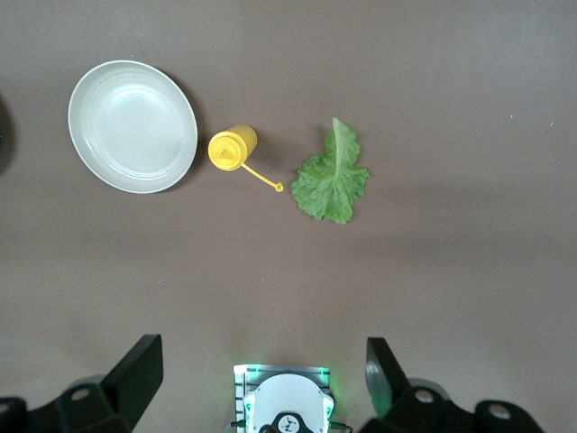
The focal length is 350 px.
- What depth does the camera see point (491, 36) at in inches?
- 19.6 inches
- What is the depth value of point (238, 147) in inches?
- 16.2 inches
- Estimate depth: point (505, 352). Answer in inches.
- 26.9 inches
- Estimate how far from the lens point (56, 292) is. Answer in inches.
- 26.0 inches
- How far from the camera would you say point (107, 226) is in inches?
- 24.1 inches
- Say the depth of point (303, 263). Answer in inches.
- 24.7 inches
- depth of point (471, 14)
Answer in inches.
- 19.3 inches
